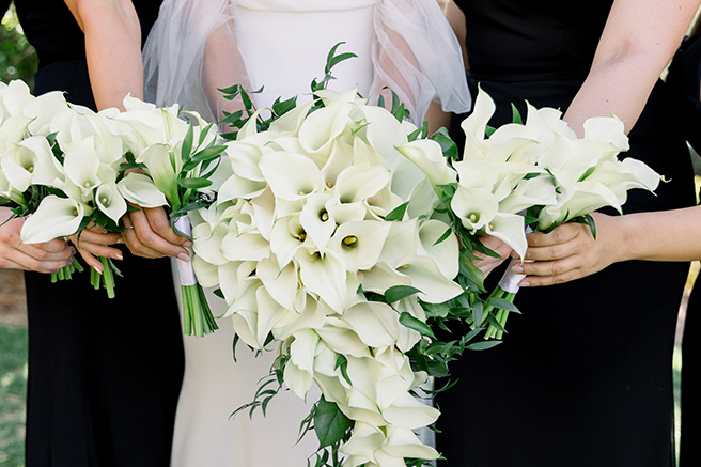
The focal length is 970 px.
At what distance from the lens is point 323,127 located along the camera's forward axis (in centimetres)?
168

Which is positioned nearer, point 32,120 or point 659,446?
point 32,120

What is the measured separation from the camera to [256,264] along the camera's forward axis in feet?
5.54

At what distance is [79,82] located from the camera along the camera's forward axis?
275 centimetres

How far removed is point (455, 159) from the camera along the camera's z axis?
1.78m

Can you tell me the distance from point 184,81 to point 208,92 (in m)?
0.07

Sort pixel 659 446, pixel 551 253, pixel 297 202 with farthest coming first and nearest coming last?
1. pixel 659 446
2. pixel 551 253
3. pixel 297 202

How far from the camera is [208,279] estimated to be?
1782mm

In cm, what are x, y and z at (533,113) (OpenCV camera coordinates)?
(32, -21, 170)

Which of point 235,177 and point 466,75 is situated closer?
point 235,177

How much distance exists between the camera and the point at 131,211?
194 centimetres

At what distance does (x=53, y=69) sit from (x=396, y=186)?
1515 millimetres

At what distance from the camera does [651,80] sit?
91.8 inches

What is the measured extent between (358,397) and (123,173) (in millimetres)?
620

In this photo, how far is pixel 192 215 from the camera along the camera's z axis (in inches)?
73.5

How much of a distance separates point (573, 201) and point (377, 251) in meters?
0.39

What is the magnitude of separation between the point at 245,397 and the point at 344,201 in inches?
46.5

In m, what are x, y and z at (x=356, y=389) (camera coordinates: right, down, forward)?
(0.01, 0.28, 1.70)

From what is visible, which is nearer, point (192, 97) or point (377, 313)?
point (377, 313)

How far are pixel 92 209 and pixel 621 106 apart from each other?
126 centimetres

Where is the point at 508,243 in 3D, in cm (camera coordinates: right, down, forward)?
(27, 2, 168)

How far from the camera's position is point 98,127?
1.75 metres

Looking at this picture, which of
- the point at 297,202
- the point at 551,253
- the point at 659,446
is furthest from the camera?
the point at 659,446
